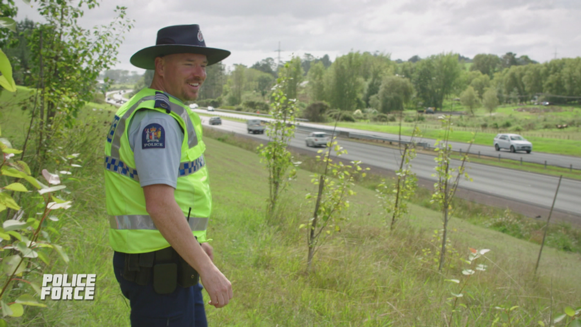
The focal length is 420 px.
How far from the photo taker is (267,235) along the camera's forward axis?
5.58 m

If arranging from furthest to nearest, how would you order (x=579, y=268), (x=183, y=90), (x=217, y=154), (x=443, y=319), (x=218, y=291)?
(x=217, y=154) → (x=579, y=268) → (x=443, y=319) → (x=183, y=90) → (x=218, y=291)

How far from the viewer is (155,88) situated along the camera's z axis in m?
2.20

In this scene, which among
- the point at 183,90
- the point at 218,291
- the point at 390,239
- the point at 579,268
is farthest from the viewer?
the point at 579,268

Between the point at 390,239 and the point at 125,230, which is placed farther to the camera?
the point at 390,239

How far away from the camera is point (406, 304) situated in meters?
3.96

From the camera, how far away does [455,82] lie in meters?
65.0

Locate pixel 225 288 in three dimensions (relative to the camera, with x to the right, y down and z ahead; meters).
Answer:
(-0.28, 0.54, 1.82)

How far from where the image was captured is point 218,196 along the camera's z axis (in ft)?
31.1

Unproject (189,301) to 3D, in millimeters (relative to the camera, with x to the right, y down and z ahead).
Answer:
(-491, 671, 2041)

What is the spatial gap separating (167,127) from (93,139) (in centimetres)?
561

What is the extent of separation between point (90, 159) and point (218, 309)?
4179 millimetres

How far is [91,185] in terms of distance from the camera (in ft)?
19.7

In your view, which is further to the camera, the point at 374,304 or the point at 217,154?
the point at 217,154

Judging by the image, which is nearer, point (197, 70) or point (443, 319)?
point (197, 70)

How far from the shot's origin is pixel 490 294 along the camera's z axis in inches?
192

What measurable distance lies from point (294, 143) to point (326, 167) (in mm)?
33397

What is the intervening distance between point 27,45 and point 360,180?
16.5 meters

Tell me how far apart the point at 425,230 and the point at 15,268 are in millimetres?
8802

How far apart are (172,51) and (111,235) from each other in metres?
0.96

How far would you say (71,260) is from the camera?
381cm

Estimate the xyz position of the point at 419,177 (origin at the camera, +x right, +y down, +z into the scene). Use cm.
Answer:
(706, 77, 2306)

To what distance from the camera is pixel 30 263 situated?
303cm
